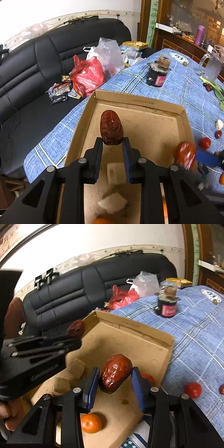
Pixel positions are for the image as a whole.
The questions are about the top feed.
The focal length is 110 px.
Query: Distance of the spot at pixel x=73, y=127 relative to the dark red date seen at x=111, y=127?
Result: 11.2 cm.
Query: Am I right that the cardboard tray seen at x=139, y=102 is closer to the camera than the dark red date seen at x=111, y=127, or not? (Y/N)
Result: N.
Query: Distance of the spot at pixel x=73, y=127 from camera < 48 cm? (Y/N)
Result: Y.
